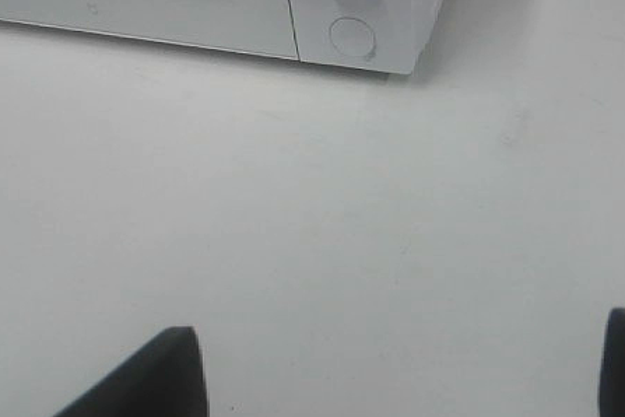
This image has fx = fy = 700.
Does the hand's line of travel pass the round button at a distance of 1 cm or less?
Nope.
In gripper-forward terms, how far away is the round button from the tips?
Roughly 42.4 cm.
